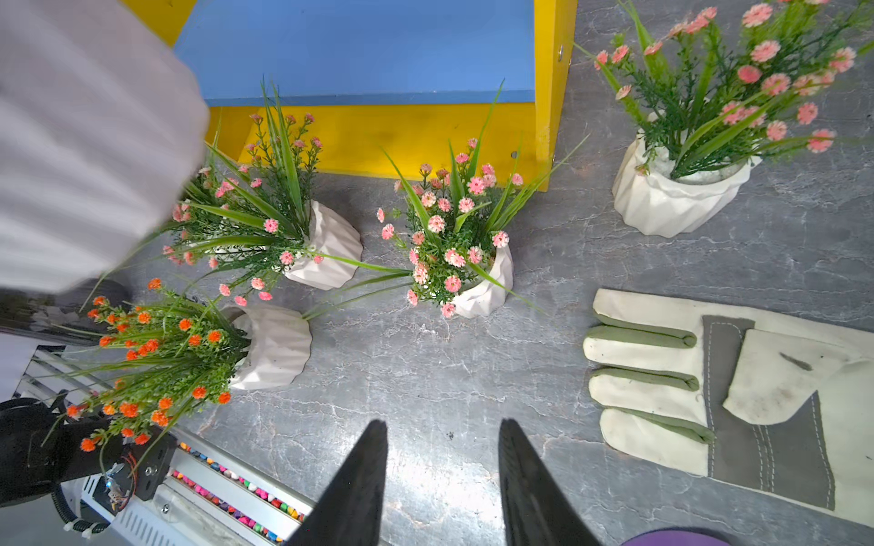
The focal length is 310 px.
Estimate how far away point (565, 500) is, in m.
0.065
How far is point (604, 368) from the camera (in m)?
0.288
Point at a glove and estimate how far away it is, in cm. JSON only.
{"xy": [733, 393], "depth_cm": 24.8}
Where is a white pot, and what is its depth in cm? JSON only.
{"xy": [480, 298], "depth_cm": 26.8}
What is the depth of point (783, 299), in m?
0.263
